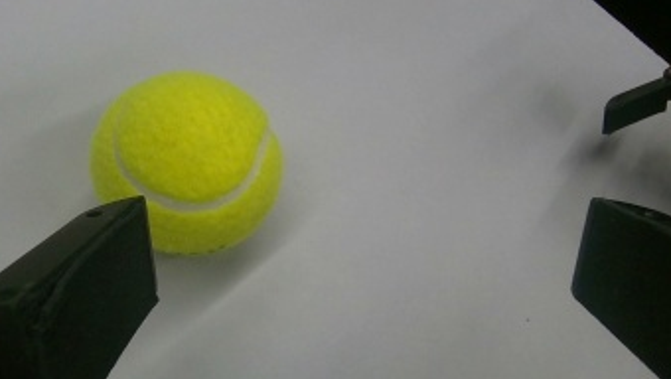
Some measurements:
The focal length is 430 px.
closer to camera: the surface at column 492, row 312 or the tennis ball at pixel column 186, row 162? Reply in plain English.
Of the surface at column 492, row 312 and the tennis ball at pixel column 186, row 162, the lower depth value goes to the tennis ball at pixel column 186, row 162.
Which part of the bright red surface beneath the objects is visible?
The surface is not bright red; it is a pale grey or white colour.
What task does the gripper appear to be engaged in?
The gripper appears to be approaching a tennis ball in order to pick it up.
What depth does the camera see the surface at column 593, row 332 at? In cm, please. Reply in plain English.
In camera coordinates, the surface at column 593, row 332 has a depth of 23.4 centimeters.
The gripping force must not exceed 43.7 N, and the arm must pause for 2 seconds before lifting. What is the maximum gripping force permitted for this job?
43.7 N
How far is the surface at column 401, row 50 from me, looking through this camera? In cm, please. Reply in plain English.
The surface at column 401, row 50 appears at a camera distance of 28.9 centimeters.
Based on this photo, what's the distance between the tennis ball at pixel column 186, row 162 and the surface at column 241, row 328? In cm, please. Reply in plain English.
distance from the tennis ball at pixel column 186, row 162 to the surface at column 241, row 328 is roughly 7.6 centimeters
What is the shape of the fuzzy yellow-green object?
Round, like a sphere
